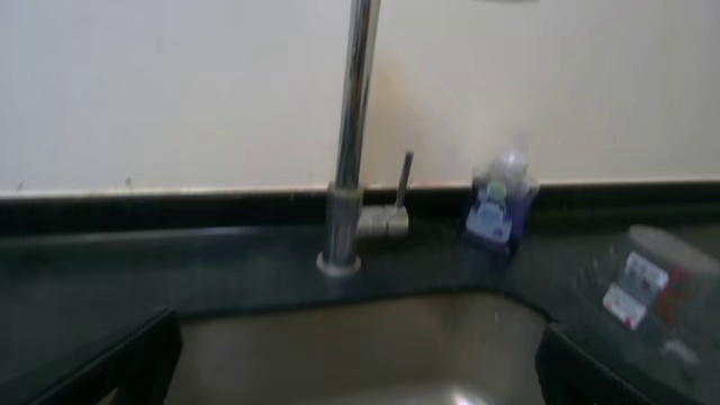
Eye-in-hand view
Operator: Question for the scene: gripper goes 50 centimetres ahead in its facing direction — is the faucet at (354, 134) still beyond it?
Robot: No.
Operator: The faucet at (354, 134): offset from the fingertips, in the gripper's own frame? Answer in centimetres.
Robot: Go 0.9 centimetres left, 2.9 centimetres down and 25.7 centimetres forward.
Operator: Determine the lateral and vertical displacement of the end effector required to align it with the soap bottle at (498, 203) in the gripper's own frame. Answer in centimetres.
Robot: It's 16.7 centimetres right and 13.8 centimetres down.
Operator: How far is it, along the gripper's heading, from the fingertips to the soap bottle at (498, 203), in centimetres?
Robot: About 33.2 centimetres along the axis.
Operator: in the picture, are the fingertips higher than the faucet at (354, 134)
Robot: No.
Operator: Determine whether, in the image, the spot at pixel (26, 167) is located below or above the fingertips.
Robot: The spot at pixel (26, 167) appears above the fingertips in the image.
